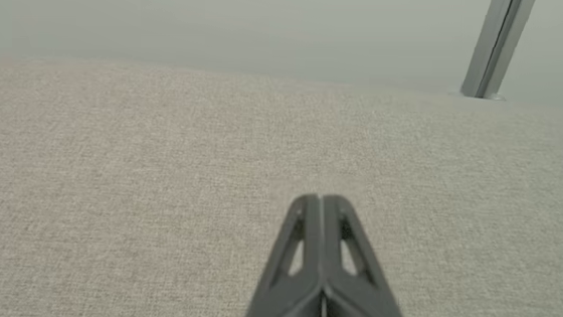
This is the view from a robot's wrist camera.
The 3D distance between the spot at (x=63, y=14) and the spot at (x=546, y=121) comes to 66 cm.
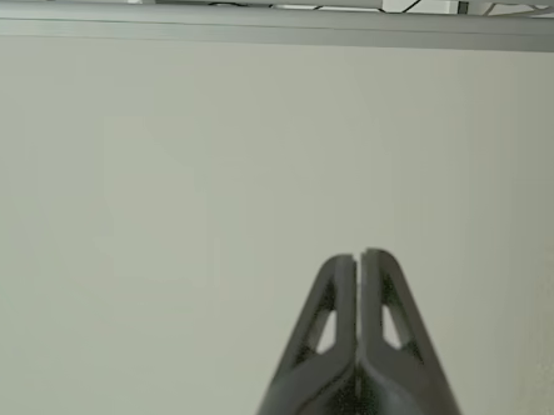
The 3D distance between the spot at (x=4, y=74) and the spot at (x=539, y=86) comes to 63 cm.
